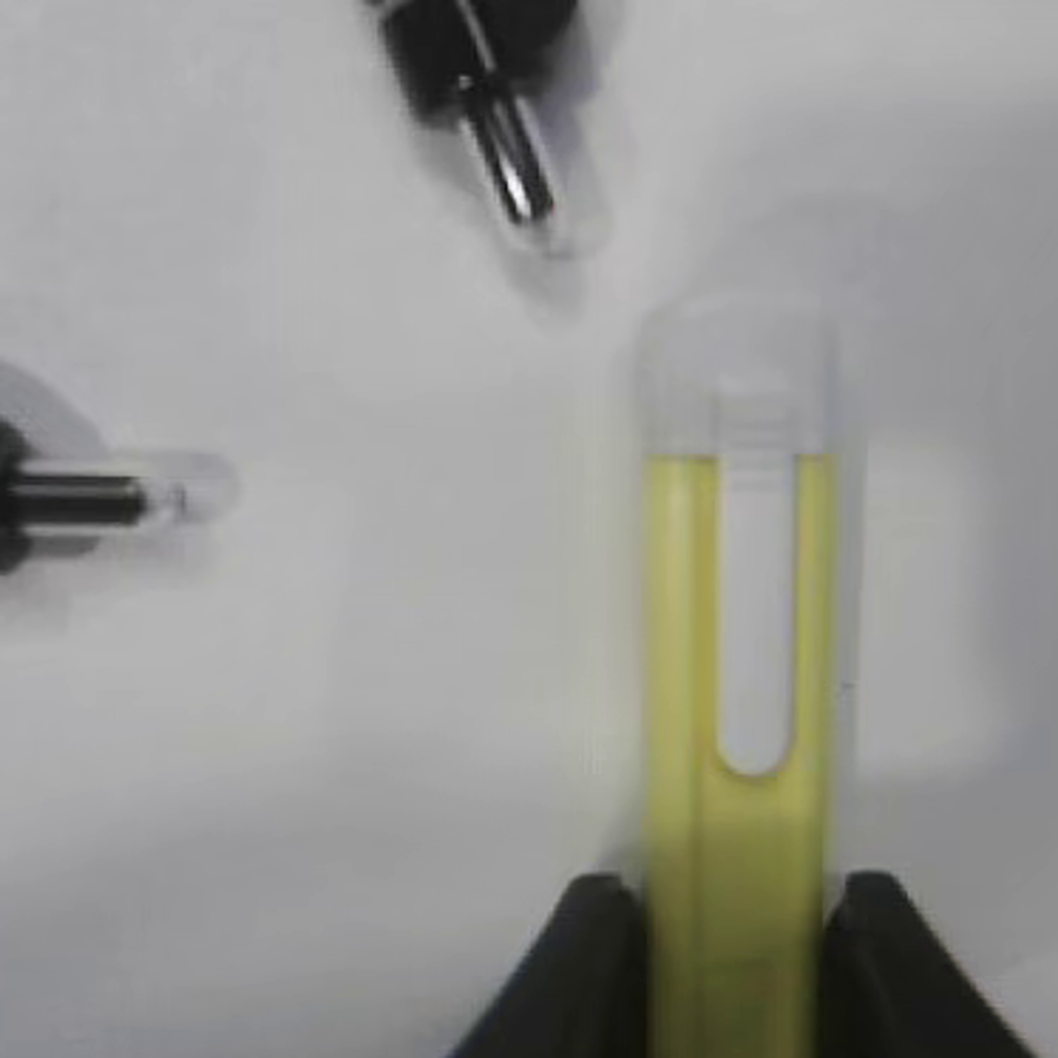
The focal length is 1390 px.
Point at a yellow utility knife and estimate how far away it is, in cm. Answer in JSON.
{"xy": [741, 483], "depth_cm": 11.2}
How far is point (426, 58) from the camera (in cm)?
10.2
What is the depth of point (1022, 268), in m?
0.119
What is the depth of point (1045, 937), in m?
0.129
